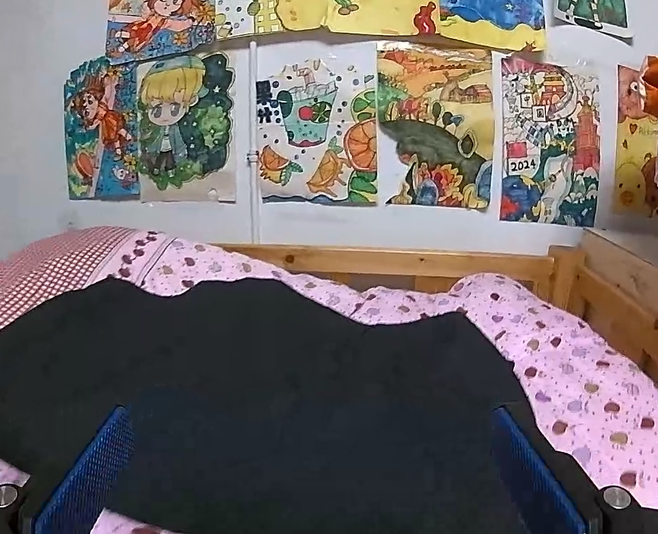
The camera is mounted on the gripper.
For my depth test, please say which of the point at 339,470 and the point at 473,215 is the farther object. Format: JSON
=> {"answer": "point at 473,215"}
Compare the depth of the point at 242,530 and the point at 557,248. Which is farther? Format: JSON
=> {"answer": "point at 557,248"}
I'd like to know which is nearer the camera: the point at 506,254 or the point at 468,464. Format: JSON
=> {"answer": "point at 468,464"}
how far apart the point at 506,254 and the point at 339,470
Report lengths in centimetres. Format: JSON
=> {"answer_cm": 74.9}
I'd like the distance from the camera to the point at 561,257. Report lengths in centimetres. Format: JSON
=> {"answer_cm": 81.4}
